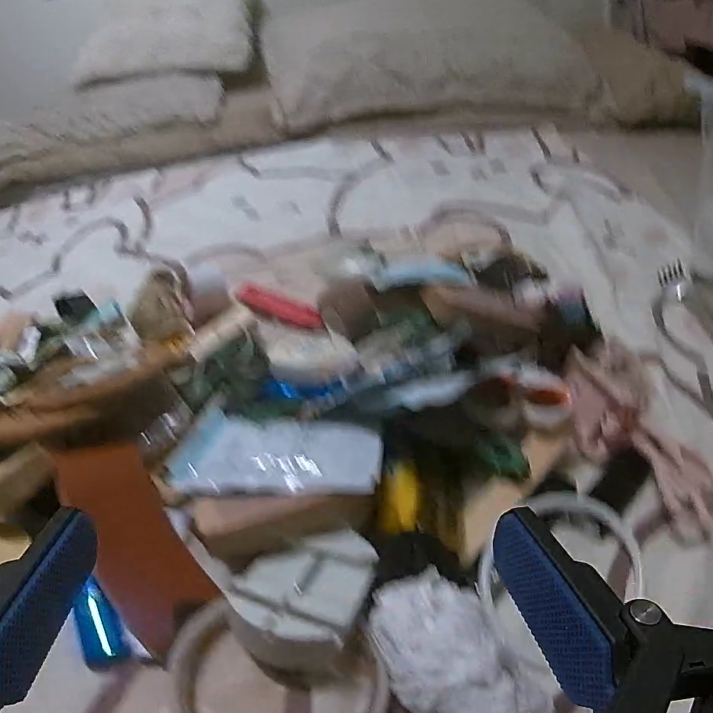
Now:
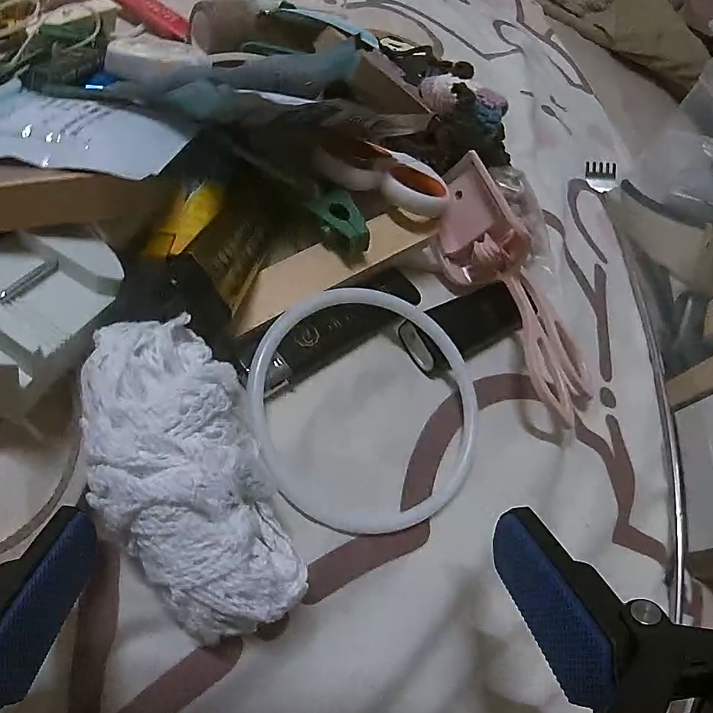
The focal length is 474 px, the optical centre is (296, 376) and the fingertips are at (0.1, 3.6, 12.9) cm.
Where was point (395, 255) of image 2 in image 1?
[550, 465]
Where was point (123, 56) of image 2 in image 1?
[288, 366]
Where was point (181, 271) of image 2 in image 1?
[415, 539]
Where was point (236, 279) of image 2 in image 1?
[448, 525]
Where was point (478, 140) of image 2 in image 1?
[574, 333]
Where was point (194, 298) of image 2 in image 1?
[433, 553]
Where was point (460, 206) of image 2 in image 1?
[581, 399]
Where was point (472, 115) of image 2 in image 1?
[563, 321]
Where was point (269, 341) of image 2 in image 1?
[486, 563]
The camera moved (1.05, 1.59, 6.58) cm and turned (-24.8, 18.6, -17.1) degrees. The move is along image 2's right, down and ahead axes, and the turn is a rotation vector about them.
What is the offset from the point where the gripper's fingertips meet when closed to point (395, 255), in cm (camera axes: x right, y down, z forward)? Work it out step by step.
In image 1: (550, 465)
Lens distortion: too large to triangulate
Depth ≈ 17.4 cm
Right of the camera ≈ 3.7 cm
Down from the camera ≈ -4.6 cm
From the fingertips = (right, down, depth) − fingertips = (3.7, -4.6, 17.4) − (0.1, 3.6, 12.9) = (3.6, -8.2, 4.5) cm
Between the fingers? no
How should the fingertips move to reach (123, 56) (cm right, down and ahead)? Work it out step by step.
In image 1: (288, 366)
Lens distortion: too large to triangulate
Depth ≈ 18.0 cm
Right of the camera ≈ -8.4 cm
Down from the camera ≈ -15.6 cm
From the fingertips = (right, down, depth) − fingertips = (-8.4, -15.6, 18.0) − (0.1, 3.6, 12.9) = (-8.5, -19.2, 5.1) cm
Between the fingers? no
